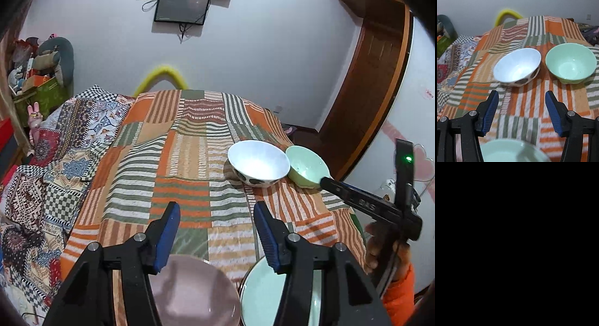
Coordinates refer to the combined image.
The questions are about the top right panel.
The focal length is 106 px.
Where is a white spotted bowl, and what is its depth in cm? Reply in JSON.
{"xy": [517, 68], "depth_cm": 34.8}
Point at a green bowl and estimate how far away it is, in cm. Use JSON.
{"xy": [571, 62], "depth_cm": 30.9}
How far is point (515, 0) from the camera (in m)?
1.208
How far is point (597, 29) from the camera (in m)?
1.039
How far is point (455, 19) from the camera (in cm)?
132.8
